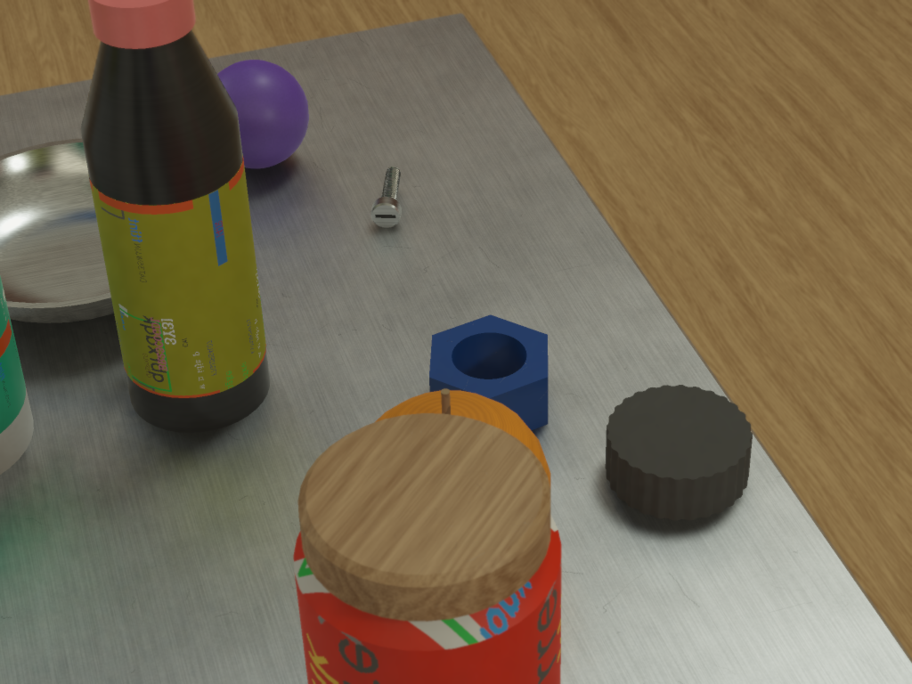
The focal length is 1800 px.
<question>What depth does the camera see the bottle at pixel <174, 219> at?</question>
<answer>21.4 in</answer>
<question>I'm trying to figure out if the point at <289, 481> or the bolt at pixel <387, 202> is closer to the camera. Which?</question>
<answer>The point at <289, 481></answer>
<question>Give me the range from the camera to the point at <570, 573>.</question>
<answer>21.3 in</answer>
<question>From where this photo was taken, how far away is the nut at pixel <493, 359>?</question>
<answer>23.9 in</answer>
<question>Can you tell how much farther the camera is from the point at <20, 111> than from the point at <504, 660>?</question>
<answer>13.4 in</answer>
